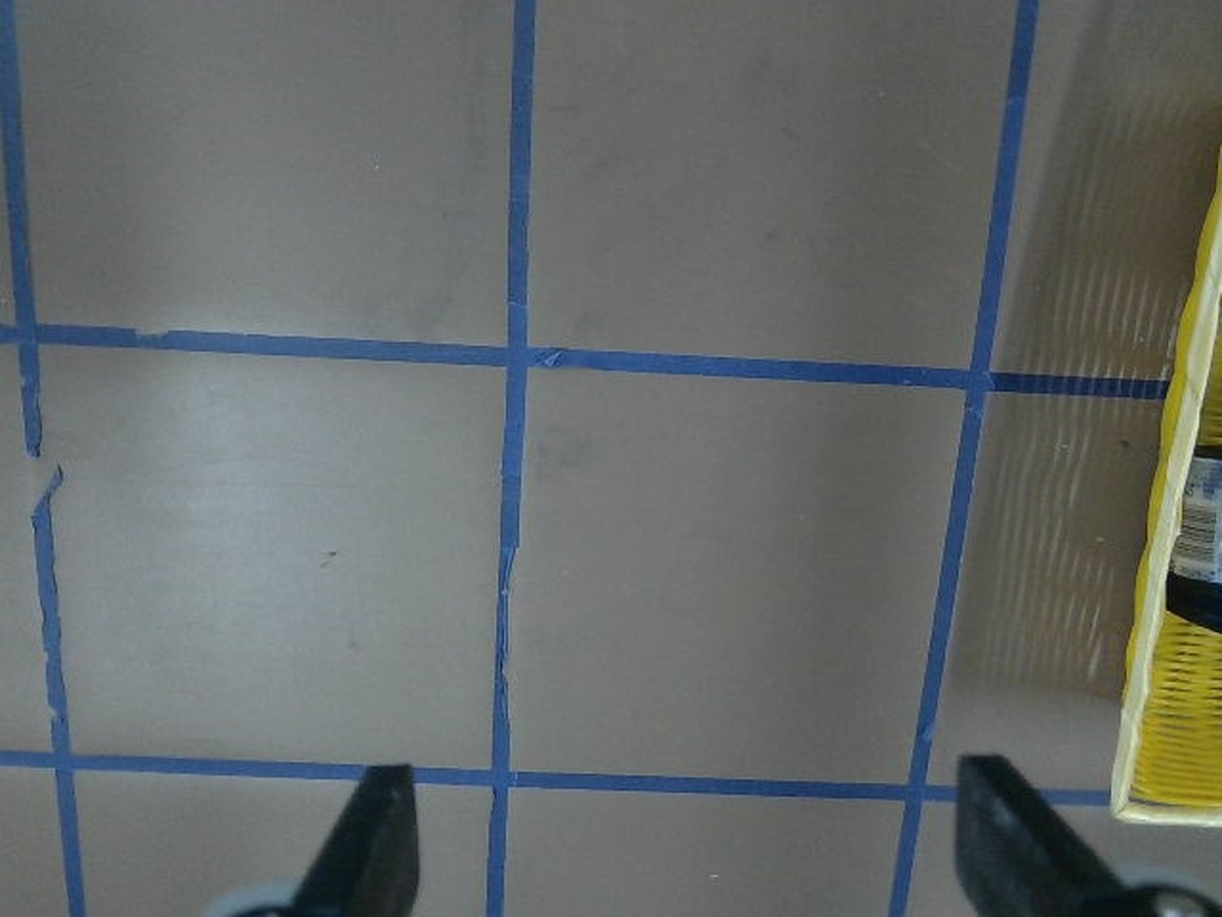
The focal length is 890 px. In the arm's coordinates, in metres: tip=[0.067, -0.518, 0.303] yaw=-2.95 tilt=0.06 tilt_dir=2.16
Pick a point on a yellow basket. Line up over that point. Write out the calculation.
Yellow basket: pixel (1169, 755)
Spot straight below the gripper: (625, 473)
Offset right in the image ≈ 0.291 m
Offset up in the image ≈ -0.161 m
Image right, in the arm's axes = (cos(yaw), sin(yaw)) = (cos(-2.95), sin(-2.95)) = (-0.982, -0.190)
Image up, in the arm's axes = (-sin(yaw), cos(yaw)) = (0.190, -0.982)
Move = offset right × image right + offset up × image up = 0.291 × (-0.982, -0.190) + (-0.161) × (0.190, -0.982) = (-0.316, 0.103) m
Target = tip + move = (0.067, -0.518) + (-0.316, 0.103) = (-0.249, -0.415) m
Distance to move = √((-0.316)² + 0.103²) = 0.332 m
Lined up before moving (within 0.02 m)? 0.332 ≥ 0.02, so no
